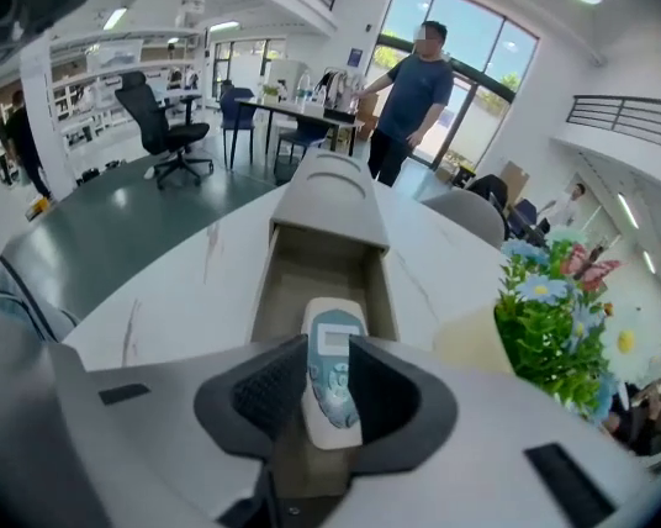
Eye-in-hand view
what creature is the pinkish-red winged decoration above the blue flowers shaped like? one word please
butterfly
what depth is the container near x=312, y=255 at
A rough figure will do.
Roughly 215 millimetres.
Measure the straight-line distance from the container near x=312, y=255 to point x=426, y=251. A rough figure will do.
Roughly 212 millimetres.
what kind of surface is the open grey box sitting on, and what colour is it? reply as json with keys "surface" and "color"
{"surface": "table", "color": "white"}
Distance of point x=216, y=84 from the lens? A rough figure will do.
Roughly 3188 millimetres.
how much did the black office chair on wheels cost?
can't tell from the photo
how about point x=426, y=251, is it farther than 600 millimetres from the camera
No.
